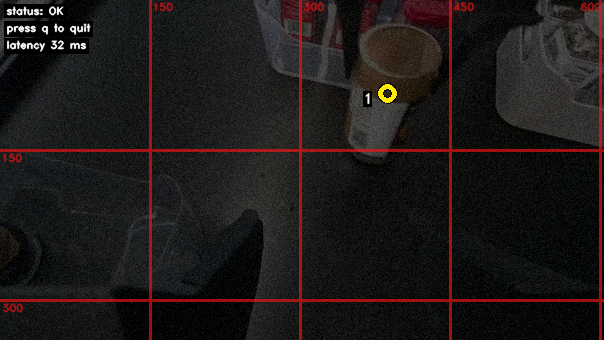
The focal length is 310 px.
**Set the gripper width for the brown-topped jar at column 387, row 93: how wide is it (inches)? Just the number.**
2.0

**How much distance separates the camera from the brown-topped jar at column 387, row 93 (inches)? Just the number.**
8.2

